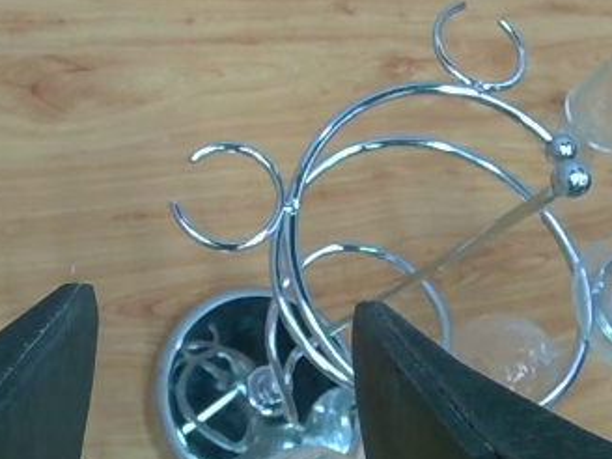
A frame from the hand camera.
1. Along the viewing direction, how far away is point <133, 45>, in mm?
609
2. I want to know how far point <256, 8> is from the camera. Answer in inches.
26
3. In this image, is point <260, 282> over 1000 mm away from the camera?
Nope
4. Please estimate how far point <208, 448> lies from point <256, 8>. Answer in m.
0.37
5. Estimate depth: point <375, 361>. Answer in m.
0.13
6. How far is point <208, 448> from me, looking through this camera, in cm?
50
